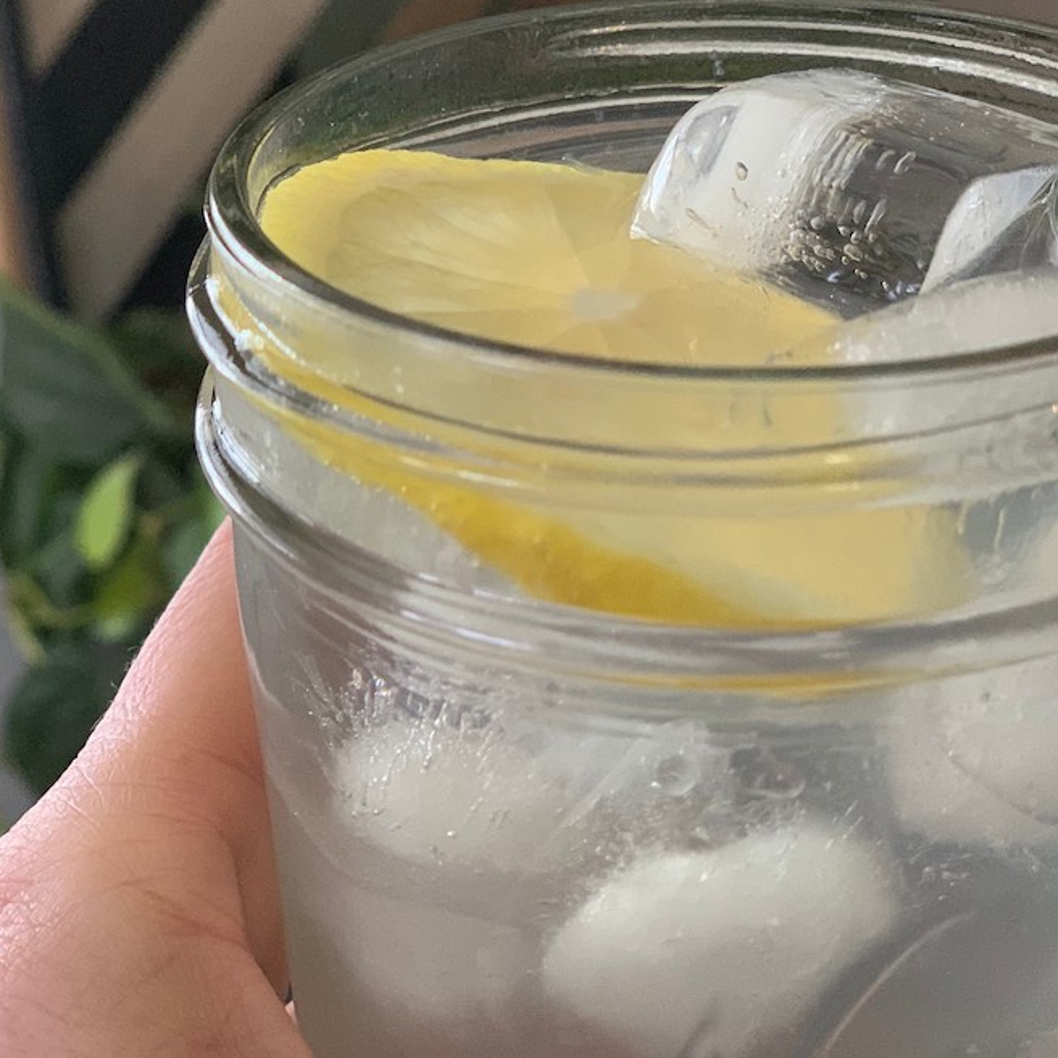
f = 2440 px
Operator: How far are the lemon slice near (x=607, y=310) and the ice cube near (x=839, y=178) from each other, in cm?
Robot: 2.5 cm.
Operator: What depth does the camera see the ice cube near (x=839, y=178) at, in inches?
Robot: 7.6 in.
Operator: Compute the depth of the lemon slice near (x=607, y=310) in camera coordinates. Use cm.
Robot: 17.9 cm.
